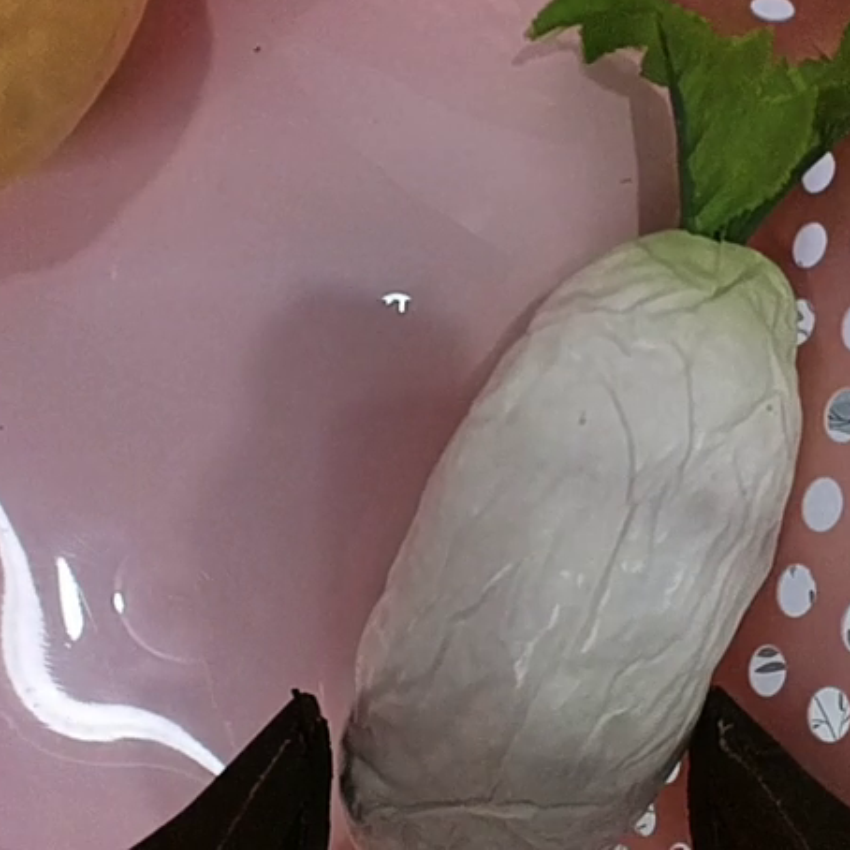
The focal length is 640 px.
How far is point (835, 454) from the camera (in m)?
0.092
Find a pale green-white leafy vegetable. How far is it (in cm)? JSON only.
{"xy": [585, 558], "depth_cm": 7.2}
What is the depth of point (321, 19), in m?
0.097
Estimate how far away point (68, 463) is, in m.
0.093
